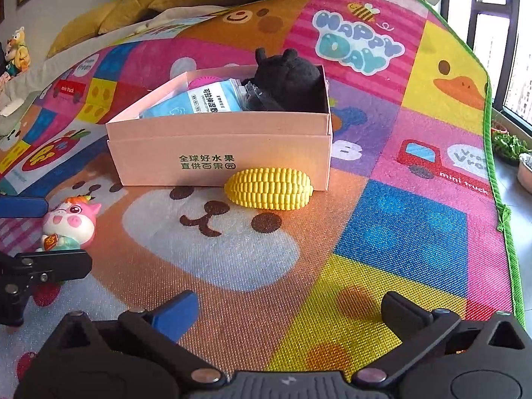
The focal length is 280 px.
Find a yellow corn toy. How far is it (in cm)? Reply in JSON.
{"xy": [277, 189], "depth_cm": 20.1}
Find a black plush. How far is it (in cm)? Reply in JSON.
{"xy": [294, 82], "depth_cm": 26.2}
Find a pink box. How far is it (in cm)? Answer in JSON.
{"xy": [147, 148], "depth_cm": 21.1}
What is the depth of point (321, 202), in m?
0.22
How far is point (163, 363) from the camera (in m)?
0.06
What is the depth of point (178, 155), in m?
0.21
